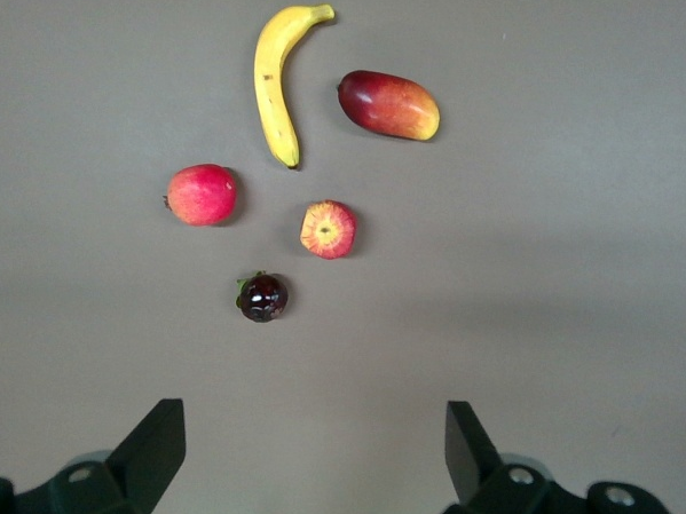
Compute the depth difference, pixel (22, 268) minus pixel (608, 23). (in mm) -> 97 mm
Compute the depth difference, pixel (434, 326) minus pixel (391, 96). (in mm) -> 94 mm
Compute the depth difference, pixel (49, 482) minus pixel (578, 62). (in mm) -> -420 mm
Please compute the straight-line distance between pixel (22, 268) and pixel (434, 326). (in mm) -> 570 mm
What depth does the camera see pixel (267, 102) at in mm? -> 517 mm
